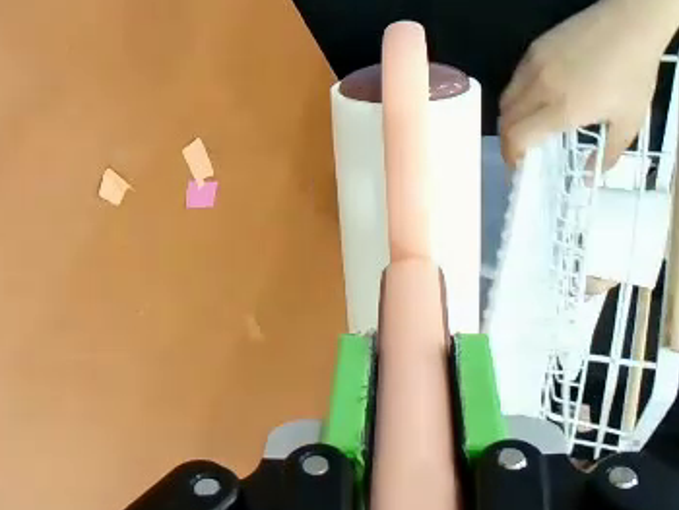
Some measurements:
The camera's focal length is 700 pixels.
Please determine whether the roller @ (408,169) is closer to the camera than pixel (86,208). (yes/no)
Yes
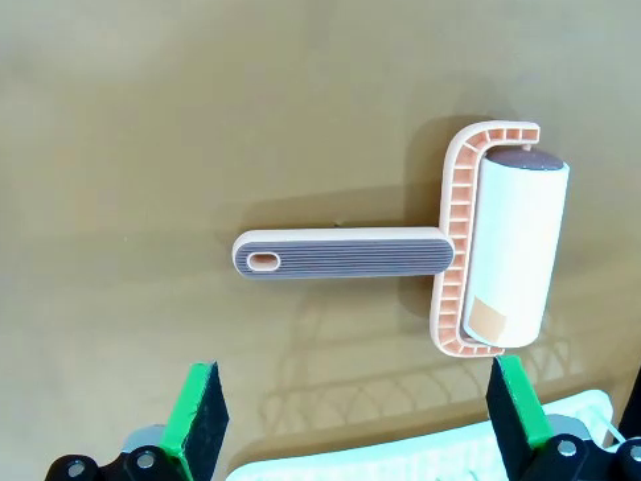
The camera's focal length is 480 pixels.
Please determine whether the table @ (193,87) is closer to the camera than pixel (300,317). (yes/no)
Yes
